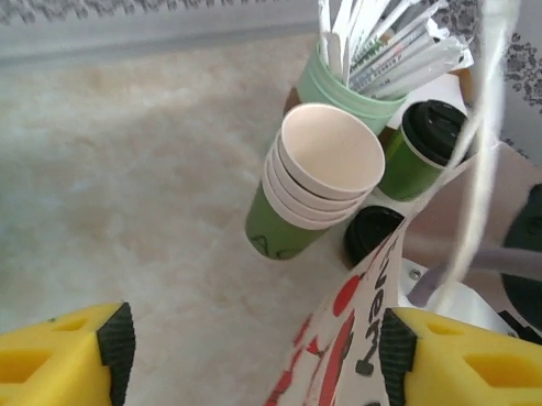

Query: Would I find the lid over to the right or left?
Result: right
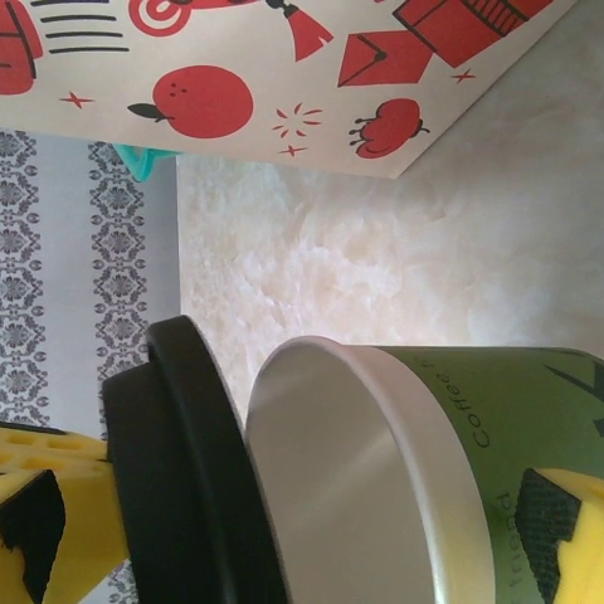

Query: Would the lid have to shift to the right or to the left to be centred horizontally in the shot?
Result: right
